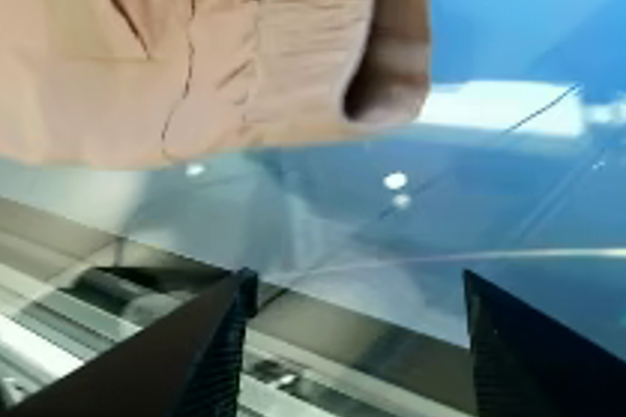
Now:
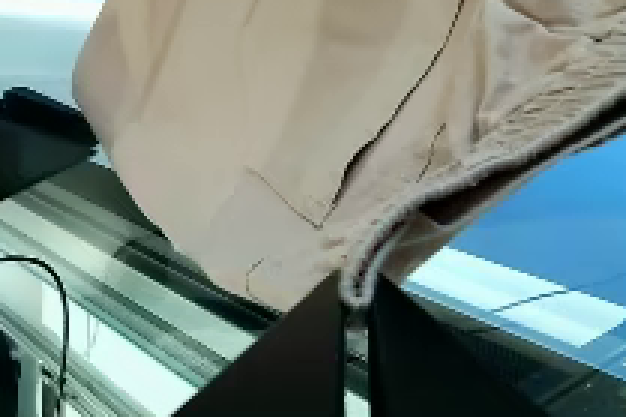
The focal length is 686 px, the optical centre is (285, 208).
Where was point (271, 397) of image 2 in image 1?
on the gripper
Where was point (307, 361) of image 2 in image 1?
on the gripper
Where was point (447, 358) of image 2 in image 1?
on the gripper
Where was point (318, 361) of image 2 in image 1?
on the gripper
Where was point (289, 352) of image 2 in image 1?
on the gripper
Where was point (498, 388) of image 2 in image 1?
on the gripper
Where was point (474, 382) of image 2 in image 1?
on the gripper
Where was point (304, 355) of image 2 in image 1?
on the gripper
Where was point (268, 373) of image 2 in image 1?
on the gripper
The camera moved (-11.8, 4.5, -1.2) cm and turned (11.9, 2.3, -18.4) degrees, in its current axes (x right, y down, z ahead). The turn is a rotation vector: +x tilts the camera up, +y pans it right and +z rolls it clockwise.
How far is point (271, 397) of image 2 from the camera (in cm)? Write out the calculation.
Same point in image 1: it moves with the camera, so can't triangulate
Estimated depth ≈ 10.2 cm
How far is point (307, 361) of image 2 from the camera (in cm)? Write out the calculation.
Same point in image 1: it moves with the camera, so can't triangulate
Estimated depth ≈ 11.3 cm
